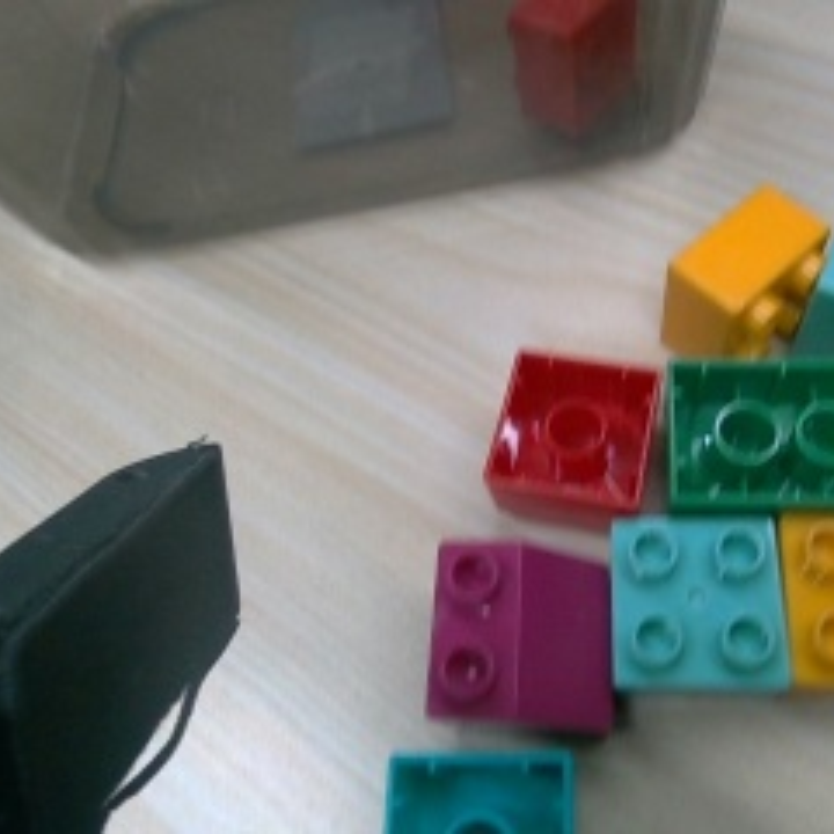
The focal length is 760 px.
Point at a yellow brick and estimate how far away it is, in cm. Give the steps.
Position in the image: (745, 272)
Endpoints: (676, 353), (814, 215)
Span in pixels = sqrt((814 - 676)^2 + (353 - 215)^2) = 195 px
True span: about 4.3 cm
Distance = focal length * true span / span in pixels = 760 * 4.3 / 195 = 16.8 cm
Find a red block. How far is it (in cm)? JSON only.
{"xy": [575, 36], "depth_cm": 17.4}
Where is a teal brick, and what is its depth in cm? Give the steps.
Position in the image: (693, 564)
Endpoints: (701, 519), (701, 689)
Span in pixels = 689 - 519 = 170 px
True span: about 3.1 cm
Distance = focal length * true span / span in pixels = 760 * 3.1 / 170 = 13.9 cm
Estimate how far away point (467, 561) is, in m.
0.14
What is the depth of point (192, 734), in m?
0.16
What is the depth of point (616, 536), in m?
0.15
